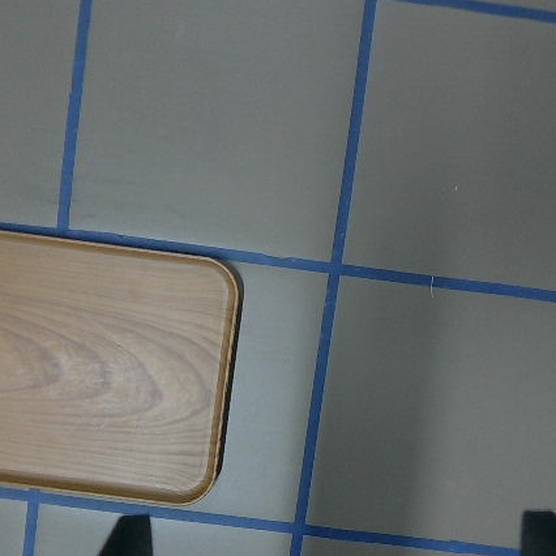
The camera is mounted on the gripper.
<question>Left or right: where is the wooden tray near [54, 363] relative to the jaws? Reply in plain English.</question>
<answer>In this image, the wooden tray near [54, 363] sits on the gripper's left.</answer>
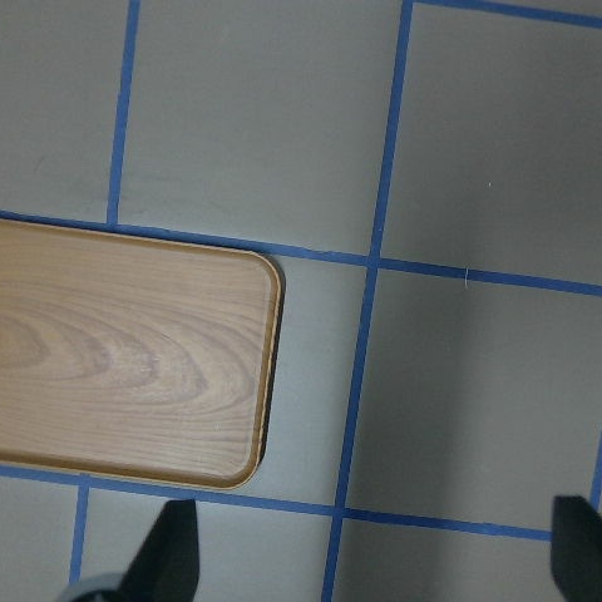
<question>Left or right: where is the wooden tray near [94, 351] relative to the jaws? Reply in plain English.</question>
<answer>In this image, the wooden tray near [94, 351] sits on the gripper's left.</answer>
